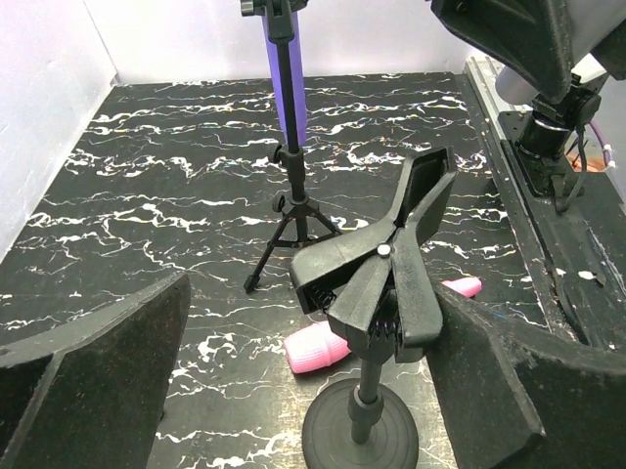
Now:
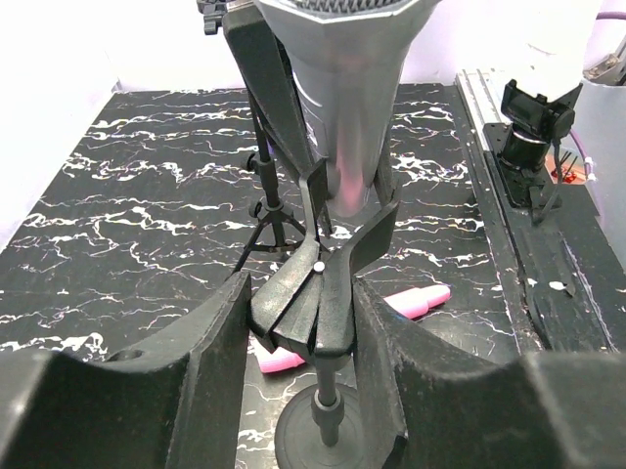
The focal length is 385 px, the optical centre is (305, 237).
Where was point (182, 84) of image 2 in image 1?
[184, 76]
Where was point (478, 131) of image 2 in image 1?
[493, 120]
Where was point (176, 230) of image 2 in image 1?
[190, 226]
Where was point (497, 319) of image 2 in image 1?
[529, 311]
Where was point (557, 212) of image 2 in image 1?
[580, 200]
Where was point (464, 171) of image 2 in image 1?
[482, 161]
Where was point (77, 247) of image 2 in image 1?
[87, 247]
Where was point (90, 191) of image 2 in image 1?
[96, 189]
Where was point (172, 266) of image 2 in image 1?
[189, 264]
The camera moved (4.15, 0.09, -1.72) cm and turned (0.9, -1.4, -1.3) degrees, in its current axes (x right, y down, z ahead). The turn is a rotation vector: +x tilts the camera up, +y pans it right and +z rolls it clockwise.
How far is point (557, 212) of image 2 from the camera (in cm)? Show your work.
In image 1: (580, 200)
Lens distortion: small
Corrected for the turn = (580, 200) rotated by (-0.9, 1.4, 1.3) degrees = (595, 212)
Shift in x = 595 - 557 = 38 px
Pixels from centre = 595 - 305 = 290 px
Depth = (focal length * move right - pixels from centre * move ahead) / shift = (385 * 4.15 - 290 * (-1.72)) / 38 = (1597.75 - (-498.8)) / 38 = 2096.55 / 38 = 55.2 cm
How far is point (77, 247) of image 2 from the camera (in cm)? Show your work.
In image 1: (87, 247)
Lens distortion: small
Corrected for the turn = (87, 247) rotated by (-0.9, 1.4, 1.3) degrees = (99, 248)
Shift in x = 99 - 77 = 22 px
Pixels from centre = 99 - 305 = -206 px
Depth = (focal length * move right - pixels from centre * move ahead) / shift = (385 * 4.15 - (-206) * (-1.72)) / 22 = (1597.75 - 354.32) / 22 = 1243.43 / 22 = 56.5 cm
